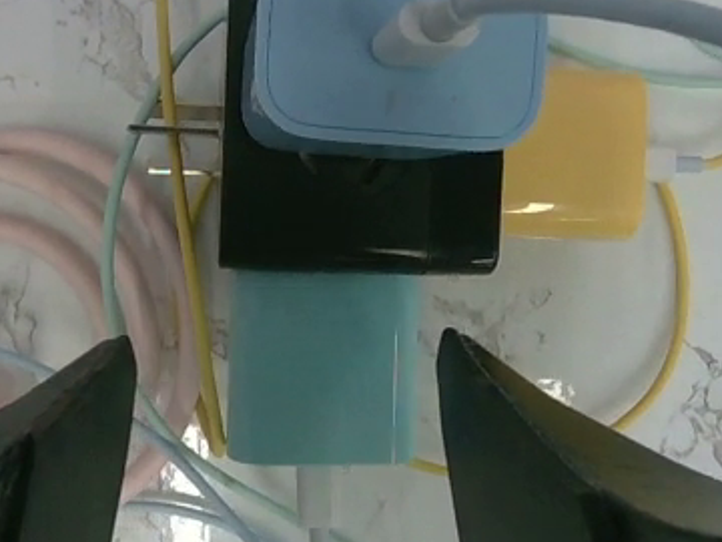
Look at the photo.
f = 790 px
(1) What is the distance between the camera and point (307, 308)?
Solution: 6.7 inches.
(2) Give me the depth of point (105, 207).
Solution: 8.4 inches.
(3) Point (261, 17): more than 5.8 inches from the lens or not? True or false?
Solution: False.
(4) which one closer to camera, point (207, 480) or point (295, 334)?
Solution: Point (295, 334).
(5) How far does point (105, 207) sit from point (207, 480)?
Solution: 3.3 inches.
(6) Point (702, 414) vs point (556, 430), which is nearer the lens?
Solution: Point (556, 430).
(7) Could you work out the distance between point (295, 334) and point (702, 414)?
Solution: 5.1 inches.
(8) Report the point-to-point distance between point (261, 17) and point (307, 308).
Solution: 2.9 inches.
